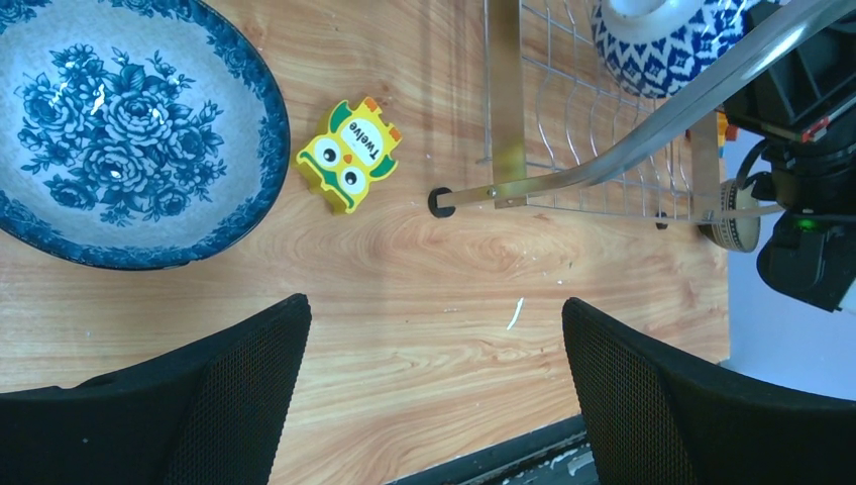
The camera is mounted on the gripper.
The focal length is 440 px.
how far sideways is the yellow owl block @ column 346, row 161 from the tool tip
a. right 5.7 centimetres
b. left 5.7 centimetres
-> b
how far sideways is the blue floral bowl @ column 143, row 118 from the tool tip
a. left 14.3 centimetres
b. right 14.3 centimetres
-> a
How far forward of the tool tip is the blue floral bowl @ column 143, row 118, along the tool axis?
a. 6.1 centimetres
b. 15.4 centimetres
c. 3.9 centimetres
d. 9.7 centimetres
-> d
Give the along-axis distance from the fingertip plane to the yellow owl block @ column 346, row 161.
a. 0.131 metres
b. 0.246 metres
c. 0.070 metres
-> a
